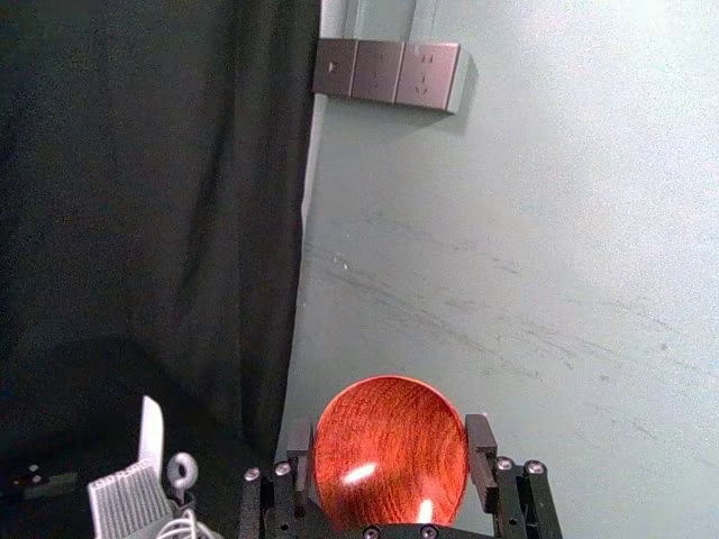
Camera-to-spot at pixel column 544, row 245 range? 60.4 cm
In three-dimensional space, how far apart are the spot at pixel column 544, row 245 and the spot at pixel column 422, row 166? 22.0 cm
Check whether the distance from the camera to the spot at pixel column 422, row 166 is below 40 cm. no
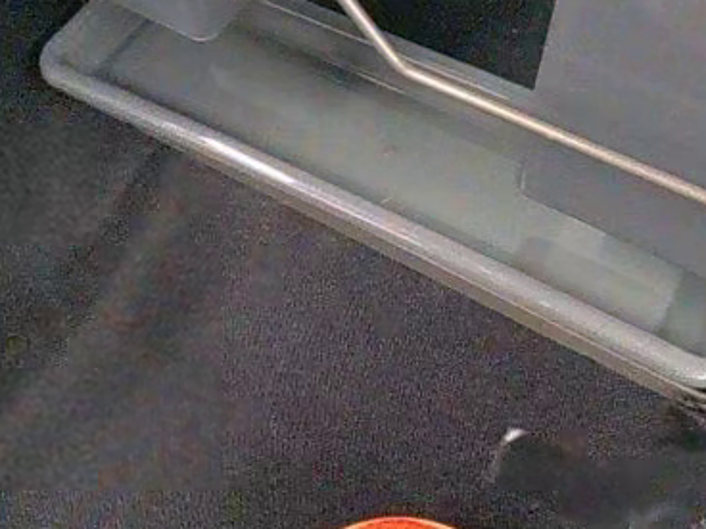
Camera-to-spot at pixel column 396, row 87 range? 25.3 cm
In three-dimensional space, how far apart are the spot at pixel column 275, row 401 and the spot at pixel column 655, row 338? 10.8 cm
Check whether the distance from the camera to the spot at pixel column 609, row 290 is below 50 cm. yes
